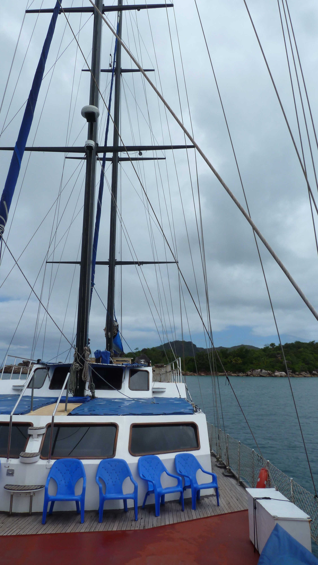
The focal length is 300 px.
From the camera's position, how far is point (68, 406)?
764 cm

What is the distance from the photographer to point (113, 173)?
18906 millimetres

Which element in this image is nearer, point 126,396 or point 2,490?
point 2,490

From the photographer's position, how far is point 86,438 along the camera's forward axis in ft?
20.8

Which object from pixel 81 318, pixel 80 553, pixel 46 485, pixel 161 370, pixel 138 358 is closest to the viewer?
pixel 80 553

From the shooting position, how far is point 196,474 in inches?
257

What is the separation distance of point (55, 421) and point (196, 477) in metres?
3.24

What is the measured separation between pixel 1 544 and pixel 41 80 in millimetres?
10096

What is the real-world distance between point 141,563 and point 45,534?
1.72 metres

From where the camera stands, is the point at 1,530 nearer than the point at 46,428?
Yes

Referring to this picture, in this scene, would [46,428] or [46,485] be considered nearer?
[46,485]

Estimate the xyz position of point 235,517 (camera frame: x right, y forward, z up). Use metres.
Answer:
(1.38, 5.46, -4.25)

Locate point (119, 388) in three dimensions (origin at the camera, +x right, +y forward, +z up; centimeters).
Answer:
(-136, 1043, -368)

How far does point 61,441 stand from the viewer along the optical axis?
6.27 meters

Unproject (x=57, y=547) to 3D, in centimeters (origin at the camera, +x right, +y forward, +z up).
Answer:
(-147, 438, -386)

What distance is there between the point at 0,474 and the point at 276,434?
22508mm

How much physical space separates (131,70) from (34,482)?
24.2m

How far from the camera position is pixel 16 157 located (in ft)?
21.7

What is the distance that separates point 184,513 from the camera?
19.1 ft

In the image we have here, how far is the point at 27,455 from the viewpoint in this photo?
18.7 ft

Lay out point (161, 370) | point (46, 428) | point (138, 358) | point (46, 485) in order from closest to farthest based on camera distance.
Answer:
point (46, 485) < point (46, 428) < point (138, 358) < point (161, 370)

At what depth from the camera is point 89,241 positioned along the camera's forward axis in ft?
29.9

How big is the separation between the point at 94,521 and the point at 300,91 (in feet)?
26.7
